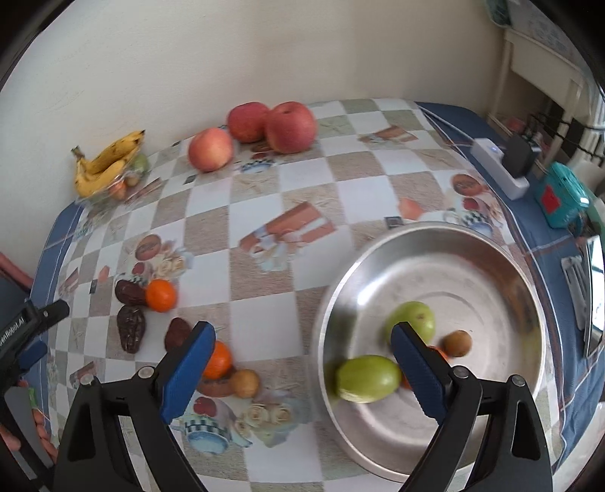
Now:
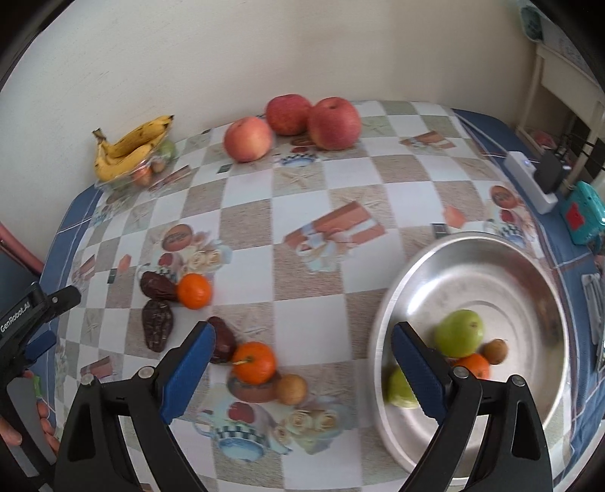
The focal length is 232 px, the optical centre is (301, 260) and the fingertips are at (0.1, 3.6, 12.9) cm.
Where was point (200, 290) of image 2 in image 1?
[165, 294]
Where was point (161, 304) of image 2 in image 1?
[133, 308]
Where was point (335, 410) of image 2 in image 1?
[289, 404]
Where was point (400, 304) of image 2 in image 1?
[345, 299]
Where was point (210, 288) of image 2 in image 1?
[176, 293]
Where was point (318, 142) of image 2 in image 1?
[275, 147]
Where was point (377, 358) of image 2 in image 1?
[319, 352]
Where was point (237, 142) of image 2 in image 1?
[198, 153]
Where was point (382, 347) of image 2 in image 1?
[323, 341]
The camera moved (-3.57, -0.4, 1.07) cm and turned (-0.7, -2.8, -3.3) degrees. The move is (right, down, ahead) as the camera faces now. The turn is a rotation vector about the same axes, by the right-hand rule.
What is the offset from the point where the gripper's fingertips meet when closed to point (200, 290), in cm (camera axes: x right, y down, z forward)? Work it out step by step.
Match in image 1: (165, 294)
Lens distortion: too large to triangulate
Depth by eye ≈ 19.9 cm
Right of the camera ≈ -9.4 cm
Down from the camera ≈ 2.8 cm
Offset = (right, down, depth) - fingertips = (-9.4, 2.8, 19.9) - (0.1, 3.6, 12.9) = (-9.5, -0.8, 7.0) cm
Between the fingers? no
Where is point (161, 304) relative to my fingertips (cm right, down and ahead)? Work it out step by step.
Match in image 1: (133, 308)
Lens distortion: too large to triangulate
Depth by eye ≈ 19.6 cm
Right of the camera ≈ -13.8 cm
Down from the camera ≈ 4.3 cm
Offset = (right, down, depth) - fingertips = (-13.8, 4.3, 19.6) - (0.1, 3.6, 12.9) = (-13.9, 0.7, 6.7) cm
Between the fingers? no
